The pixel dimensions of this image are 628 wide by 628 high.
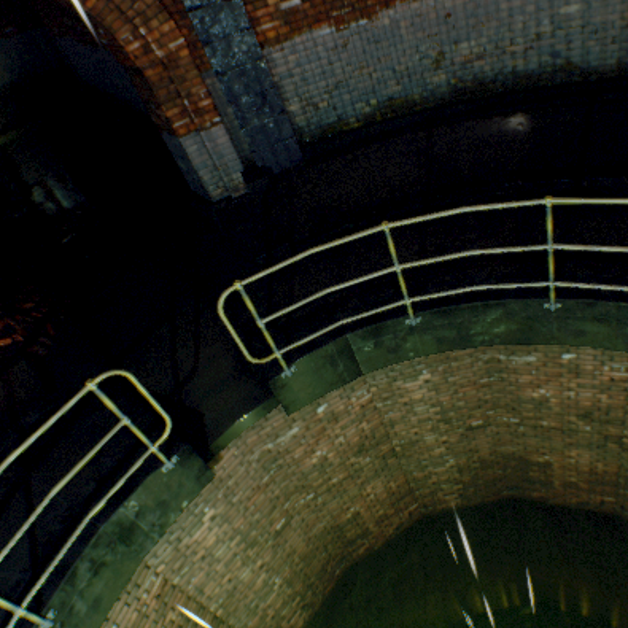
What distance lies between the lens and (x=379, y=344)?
5639 millimetres

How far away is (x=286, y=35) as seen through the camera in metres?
6.57

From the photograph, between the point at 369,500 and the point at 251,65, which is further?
the point at 369,500

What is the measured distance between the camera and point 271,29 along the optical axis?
651 centimetres

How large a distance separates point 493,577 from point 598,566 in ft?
7.61

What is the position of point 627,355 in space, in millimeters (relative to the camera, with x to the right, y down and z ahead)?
(3504, 452, 5401)

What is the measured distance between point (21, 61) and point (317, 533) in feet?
62.3

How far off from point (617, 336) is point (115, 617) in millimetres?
5699

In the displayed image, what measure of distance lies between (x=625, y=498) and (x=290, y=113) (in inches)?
298

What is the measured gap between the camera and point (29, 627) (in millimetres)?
4424

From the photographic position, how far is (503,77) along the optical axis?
6637mm

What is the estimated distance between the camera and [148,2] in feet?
19.6

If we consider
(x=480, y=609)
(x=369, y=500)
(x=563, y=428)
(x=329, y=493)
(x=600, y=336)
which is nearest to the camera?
(x=600, y=336)

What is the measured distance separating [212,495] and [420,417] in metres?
2.87

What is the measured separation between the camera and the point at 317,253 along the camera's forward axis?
22.0 ft

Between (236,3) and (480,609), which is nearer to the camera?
(236,3)

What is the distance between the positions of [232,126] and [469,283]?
13.5ft

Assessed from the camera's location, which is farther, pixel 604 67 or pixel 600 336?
pixel 604 67

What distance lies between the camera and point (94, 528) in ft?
16.0

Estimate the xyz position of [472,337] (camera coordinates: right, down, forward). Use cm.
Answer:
(179, 25, 554)

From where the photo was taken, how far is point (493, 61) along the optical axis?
652 centimetres

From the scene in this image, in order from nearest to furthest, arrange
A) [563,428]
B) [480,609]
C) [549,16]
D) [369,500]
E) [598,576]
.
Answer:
[549,16]
[563,428]
[369,500]
[598,576]
[480,609]

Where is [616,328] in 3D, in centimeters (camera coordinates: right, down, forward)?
(300, 13, 479)
